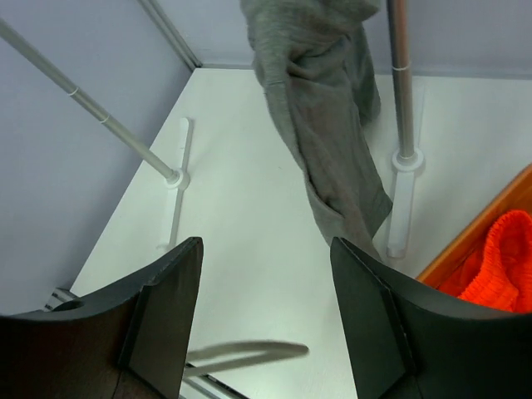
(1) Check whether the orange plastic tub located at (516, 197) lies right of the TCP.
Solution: yes
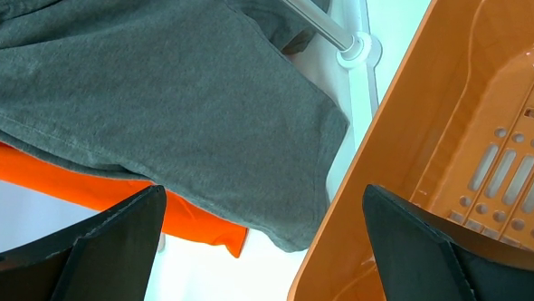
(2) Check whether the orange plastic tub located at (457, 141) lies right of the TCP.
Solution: yes
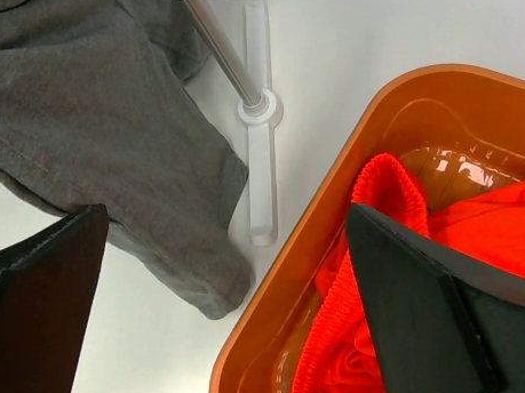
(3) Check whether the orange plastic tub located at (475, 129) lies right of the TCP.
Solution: yes
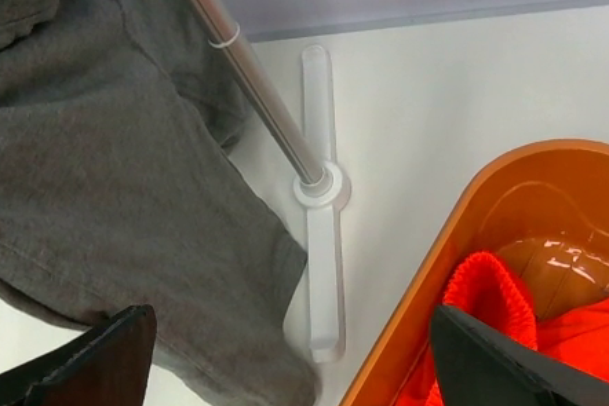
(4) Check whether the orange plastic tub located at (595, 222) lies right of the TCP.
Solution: yes
